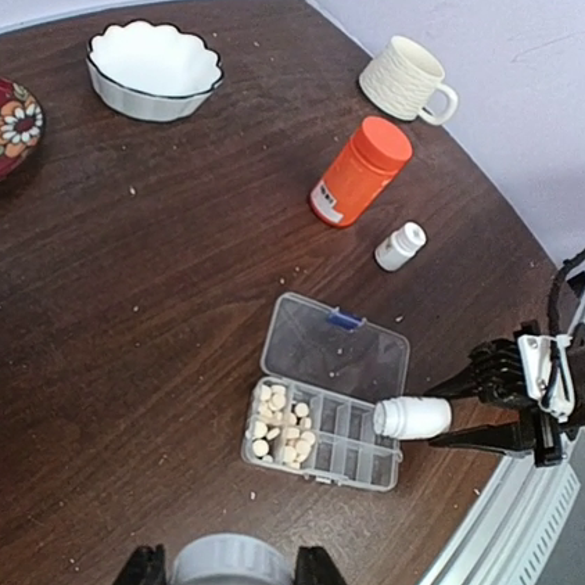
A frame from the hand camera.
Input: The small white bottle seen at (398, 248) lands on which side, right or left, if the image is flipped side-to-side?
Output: left
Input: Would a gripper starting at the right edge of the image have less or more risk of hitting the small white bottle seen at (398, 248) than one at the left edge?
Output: more
